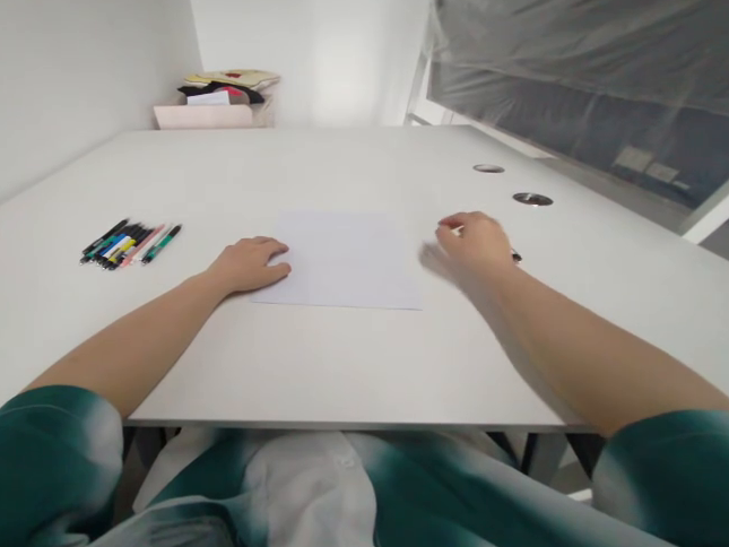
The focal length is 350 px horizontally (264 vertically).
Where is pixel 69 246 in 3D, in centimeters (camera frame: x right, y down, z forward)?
(-47.9, -5.7, 47.9)

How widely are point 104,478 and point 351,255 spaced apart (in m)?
0.409

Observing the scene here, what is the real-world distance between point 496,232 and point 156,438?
602 mm

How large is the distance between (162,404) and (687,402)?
0.484 m

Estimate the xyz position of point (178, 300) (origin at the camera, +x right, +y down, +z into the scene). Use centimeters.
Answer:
(-19.5, 3.8, 34.1)

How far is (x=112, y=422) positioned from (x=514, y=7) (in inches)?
60.49

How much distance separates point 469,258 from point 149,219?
0.543 m

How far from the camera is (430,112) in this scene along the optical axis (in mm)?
2007

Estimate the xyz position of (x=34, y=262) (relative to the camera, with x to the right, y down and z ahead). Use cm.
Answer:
(-50.7, -2.0, 44.4)

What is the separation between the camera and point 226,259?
1.401 ft

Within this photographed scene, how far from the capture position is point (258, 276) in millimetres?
437

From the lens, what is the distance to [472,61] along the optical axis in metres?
1.290

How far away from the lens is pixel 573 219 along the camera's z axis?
2.419 ft

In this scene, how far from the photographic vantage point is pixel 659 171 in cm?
86.2

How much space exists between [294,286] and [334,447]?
23.2cm

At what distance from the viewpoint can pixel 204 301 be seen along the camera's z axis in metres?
0.369

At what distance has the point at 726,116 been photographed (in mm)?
674

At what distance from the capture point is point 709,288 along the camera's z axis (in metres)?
0.682
